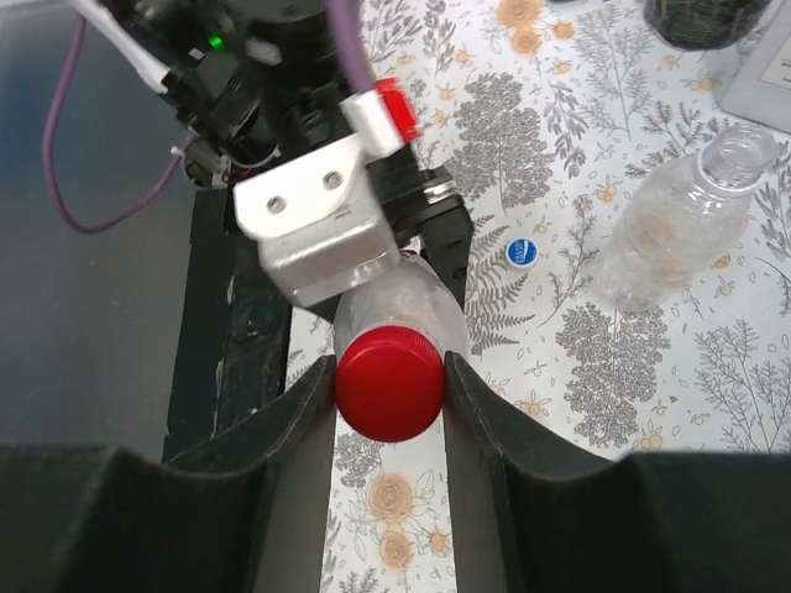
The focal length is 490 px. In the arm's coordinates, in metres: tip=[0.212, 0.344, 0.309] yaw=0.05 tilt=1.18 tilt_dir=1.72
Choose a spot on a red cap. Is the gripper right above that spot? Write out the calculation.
Red cap: pixel (391, 370)
Spot straight below the gripper: (391, 364)
Offset right in the image ≈ 0.005 m
Offset up in the image ≈ -0.005 m
Image right, in the arm's axes = (cos(yaw), sin(yaw)) = (cos(0.05), sin(0.05)) = (0.999, 0.050)
Image up, in the arm's axes = (-sin(yaw), cos(yaw)) = (-0.050, 0.999)
Move = offset right × image right + offset up × image up = 0.005 × (0.999, 0.050) + (-0.005) × (-0.050, 0.999) = (0.005, -0.005) m
Goal = tip + move = (0.212, 0.344) + (0.005, -0.005) = (0.217, 0.339) m
Length of the move = √(0.005² + (-0.005)²) = 0.007 m
Lined up (within 0.02 m)? 0.007 < 0.02, so yes
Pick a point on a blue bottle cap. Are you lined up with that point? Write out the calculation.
Blue bottle cap: pixel (520, 252)
Spot straight below the gripper: (391, 364)
Offset right in the image ≈ 0.053 m
Offset up in the image ≈ 0.143 m
Image right, in the arm's axes = (cos(yaw), sin(yaw)) = (cos(0.05), sin(0.05)) = (0.999, 0.050)
Image up, in the arm's axes = (-sin(yaw), cos(yaw)) = (-0.050, 0.999)
Move = offset right × image right + offset up × image up = 0.053 × (0.999, 0.050) + 0.143 × (-0.050, 0.999) = (0.046, 0.146) m
Goal = tip + move = (0.212, 0.344) + (0.046, 0.146) = (0.258, 0.490) m
Length of the move = √(0.046² + 0.146²) = 0.153 m
Lined up (within 0.02 m)? 0.153 ≥ 0.02, so no
